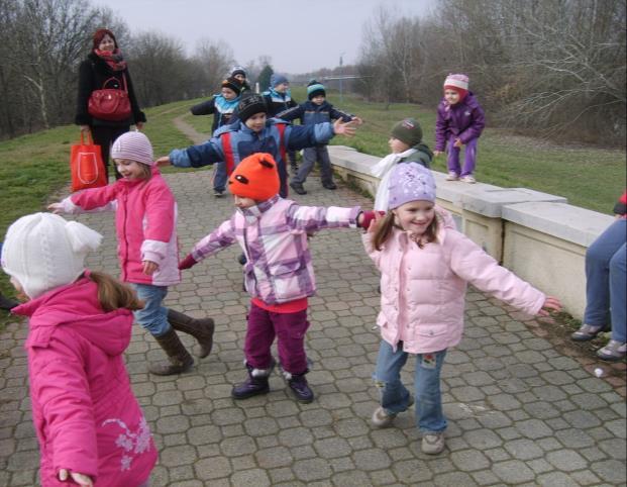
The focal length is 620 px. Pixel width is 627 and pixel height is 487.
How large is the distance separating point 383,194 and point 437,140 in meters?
1.97

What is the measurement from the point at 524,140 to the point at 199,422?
2236 mm

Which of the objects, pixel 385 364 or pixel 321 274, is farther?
pixel 321 274

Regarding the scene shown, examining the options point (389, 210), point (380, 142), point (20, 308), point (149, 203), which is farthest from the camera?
point (380, 142)

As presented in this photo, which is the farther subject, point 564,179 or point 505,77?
point 505,77

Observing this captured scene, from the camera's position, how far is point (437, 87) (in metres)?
31.4

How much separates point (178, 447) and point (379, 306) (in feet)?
7.24

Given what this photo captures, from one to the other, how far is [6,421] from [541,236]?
12.3ft

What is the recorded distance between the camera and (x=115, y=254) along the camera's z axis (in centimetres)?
640

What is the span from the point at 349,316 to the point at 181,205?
4.19m

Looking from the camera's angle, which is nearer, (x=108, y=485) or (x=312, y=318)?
(x=108, y=485)

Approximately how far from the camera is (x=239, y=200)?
3.27 metres

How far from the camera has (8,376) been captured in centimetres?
394

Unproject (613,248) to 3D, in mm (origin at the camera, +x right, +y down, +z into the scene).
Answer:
(1719, 26, 3564)

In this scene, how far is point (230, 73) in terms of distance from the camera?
757cm

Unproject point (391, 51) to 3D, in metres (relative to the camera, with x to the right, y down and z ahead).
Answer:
(2.19, -5.42, 17.53)

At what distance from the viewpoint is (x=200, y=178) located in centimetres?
996

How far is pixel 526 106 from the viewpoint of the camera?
102 inches

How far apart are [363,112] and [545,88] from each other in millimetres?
27155

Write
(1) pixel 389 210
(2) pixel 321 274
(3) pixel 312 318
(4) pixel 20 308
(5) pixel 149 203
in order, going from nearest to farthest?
(4) pixel 20 308 < (1) pixel 389 210 < (5) pixel 149 203 < (3) pixel 312 318 < (2) pixel 321 274

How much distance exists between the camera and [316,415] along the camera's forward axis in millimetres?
3488

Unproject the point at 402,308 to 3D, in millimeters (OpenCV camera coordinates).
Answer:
(421, 308, 2943)

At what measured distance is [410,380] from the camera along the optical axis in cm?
383
